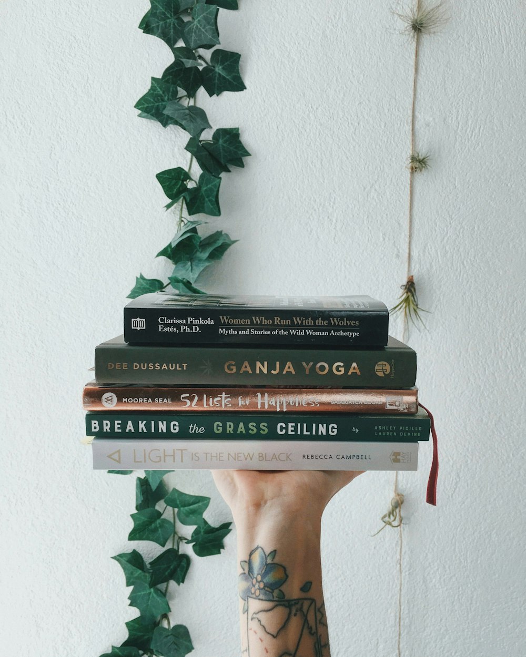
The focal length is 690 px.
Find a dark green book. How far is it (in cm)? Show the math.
Location: (260, 427)
Edge pixels: (86, 424), (428, 427)
Size in pixels = sqrt((428 - 86)^2 + (427 - 424)^2) = 342 px
True size ≈ 22.5 cm
Distance from the camera = focal length * true size / size in pixels = 690 * 22.5 / 342 = 45.4 cm
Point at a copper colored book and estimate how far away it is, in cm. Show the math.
Location: (246, 399)
Edge pixels: (83, 397), (417, 402)
Size in pixels = sqrt((417 - 83)^2 + (402 - 397)^2) = 334 px
True size ≈ 21.9 cm
Distance from the camera = focal length * true size / size in pixels = 690 * 21.9 / 334 = 45.2 cm
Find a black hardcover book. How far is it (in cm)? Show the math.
Location: (255, 365)
Edge pixels: (94, 362), (415, 367)
Size in pixels = sqrt((415 - 94)^2 + (367 - 362)^2) = 321 px
True size ≈ 20.7 cm
Distance from the camera = focal length * true size / size in pixels = 690 * 20.7 / 321 = 44.5 cm
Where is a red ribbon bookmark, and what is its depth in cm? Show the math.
Location: (434, 463)
Edge pixels: (423, 405), (433, 505)
Size in pixels = sqrt((433 - 423)^2 + (505 - 405)^2) = 100 px
True size ≈ 7.0 cm
Distance from the camera = focal length * true size / size in pixels = 690 * 7.0 / 100 = 48.3 cm
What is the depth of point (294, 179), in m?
0.654
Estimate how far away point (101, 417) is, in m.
0.455
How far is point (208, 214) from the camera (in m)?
0.645
